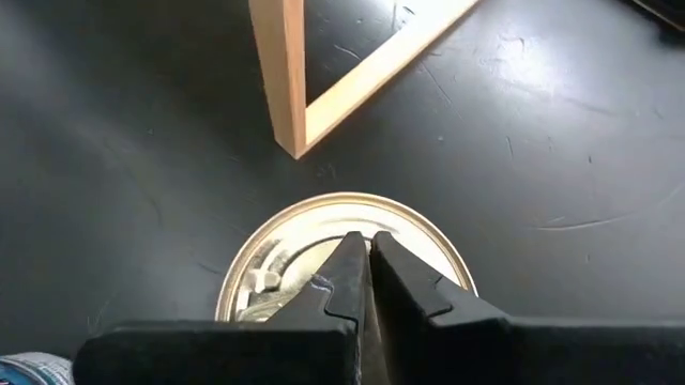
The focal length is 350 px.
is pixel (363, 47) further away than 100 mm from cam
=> Yes
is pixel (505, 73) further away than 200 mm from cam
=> Yes
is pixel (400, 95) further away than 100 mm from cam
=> Yes
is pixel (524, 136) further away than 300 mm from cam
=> No
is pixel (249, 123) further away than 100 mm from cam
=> Yes
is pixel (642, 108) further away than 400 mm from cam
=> No
